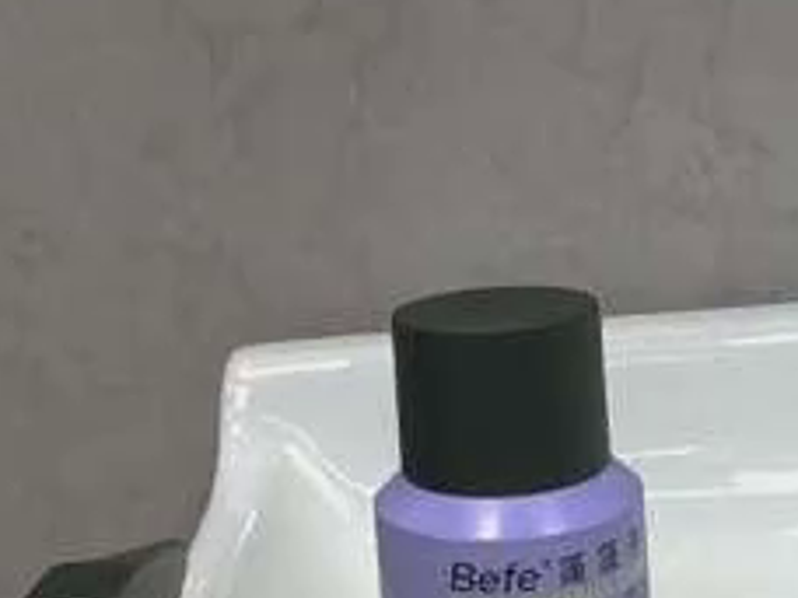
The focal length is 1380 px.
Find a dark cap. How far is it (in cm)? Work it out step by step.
Position in the image: (498, 368)
Opposite edges: (397, 398), (603, 385)
Size in the image = sqrt((603 - 397)**2 + (398 - 385)**2) = 206 px
Real size ~ 3.2 cm
Depth = focal length * real size / size in the image = 1380 * 3.2 / 206 = 21.4 cm
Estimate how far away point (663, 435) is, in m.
0.40
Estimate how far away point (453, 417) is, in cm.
21.1
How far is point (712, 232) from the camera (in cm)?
42.8
